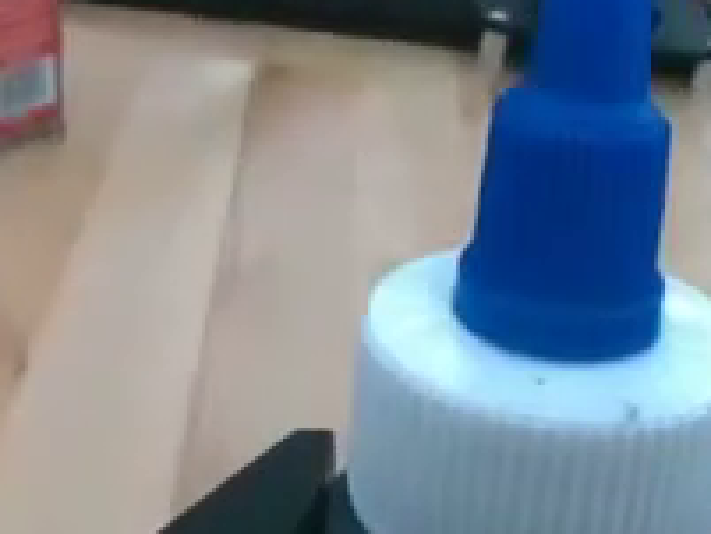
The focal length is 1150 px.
Operator: whether the white cap at (x=546, y=457) is farther from the viewer than the surface at (x=249, y=369)
Return a boolean.
Robot: false
Operator: From the camera's viewpoint, is the surface at (x=175, y=5) closer in than the surface at (x=698, y=327)? Return a boolean.
Robot: false
Operator: Based on this photo, what's the distance between the white cap at (x=546, y=457) and the surface at (x=698, y=327)?
Robot: about 0.016m
Operator: What is the depth value of the surface at (x=256, y=125)?
Robot: about 0.463m
Operator: how far away is the surface at (x=1, y=362) from the camera in this shot
Robot: about 0.319m
Operator: How far is the surface at (x=175, y=5) from the surface at (x=256, y=125)?
Robot: about 0.117m
Operator: What's the range from the camera to the surface at (x=419, y=58)?
Robot: about 0.542m
Operator: How far back from the lens is the surface at (x=291, y=76)?
Robot: about 0.508m
